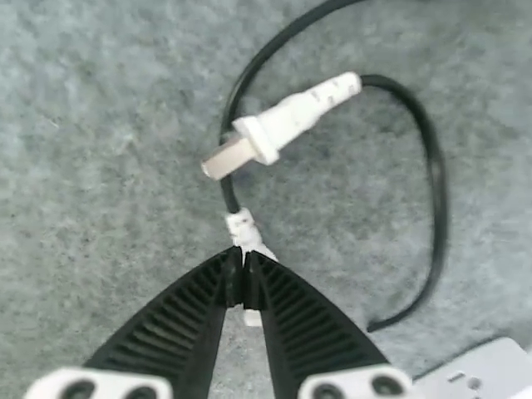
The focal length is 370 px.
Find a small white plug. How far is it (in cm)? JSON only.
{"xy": [264, 132], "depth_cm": 10.9}
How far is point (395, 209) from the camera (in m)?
0.141
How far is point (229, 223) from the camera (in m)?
0.137
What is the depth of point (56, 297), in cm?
14.4
